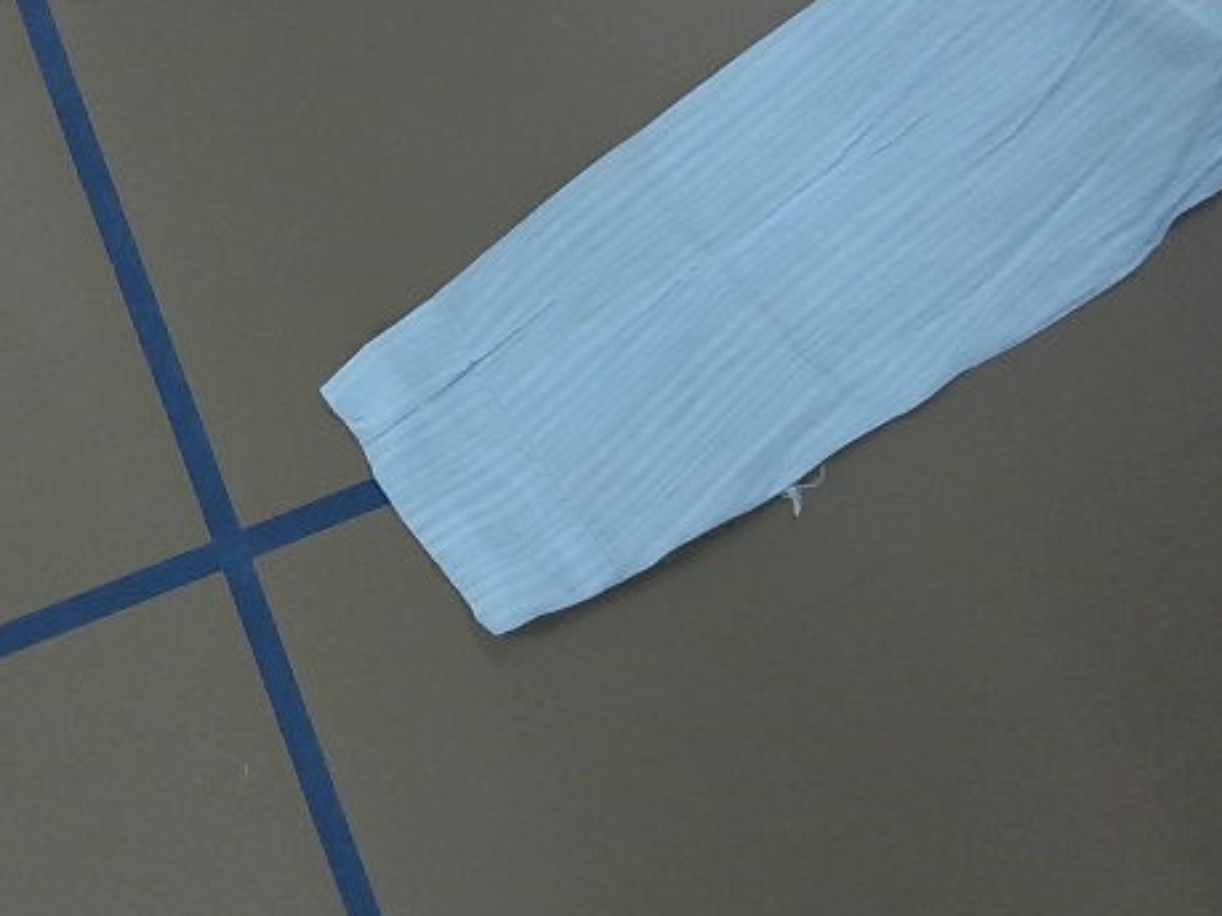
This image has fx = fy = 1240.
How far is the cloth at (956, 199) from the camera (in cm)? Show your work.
Physical span ≈ 13.2 cm
Endpoints: (796, 16), (1059, 316)
Apparent span = √((1059 - 796)² + (316 - 16)²) = 399 px
Distance = focal length · physical span / apparent span = 1240 · 13.2 / 399 = 41.0 cm
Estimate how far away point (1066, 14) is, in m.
0.41
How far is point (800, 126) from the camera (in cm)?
41.4
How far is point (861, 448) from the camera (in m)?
0.41
